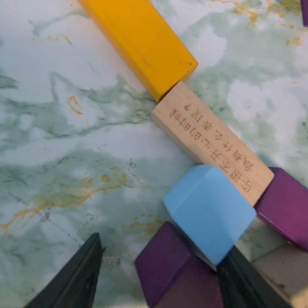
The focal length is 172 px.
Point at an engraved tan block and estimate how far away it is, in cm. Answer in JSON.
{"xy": [212, 144], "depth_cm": 9.7}
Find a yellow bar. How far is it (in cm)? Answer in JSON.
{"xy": [140, 40], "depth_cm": 9.6}
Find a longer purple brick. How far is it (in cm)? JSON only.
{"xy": [304, 216], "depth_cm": 10.1}
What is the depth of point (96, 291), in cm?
9.7
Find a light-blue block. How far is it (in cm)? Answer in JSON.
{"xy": [207, 211], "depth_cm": 8.2}
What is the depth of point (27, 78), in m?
0.10
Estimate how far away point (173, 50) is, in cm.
9.7
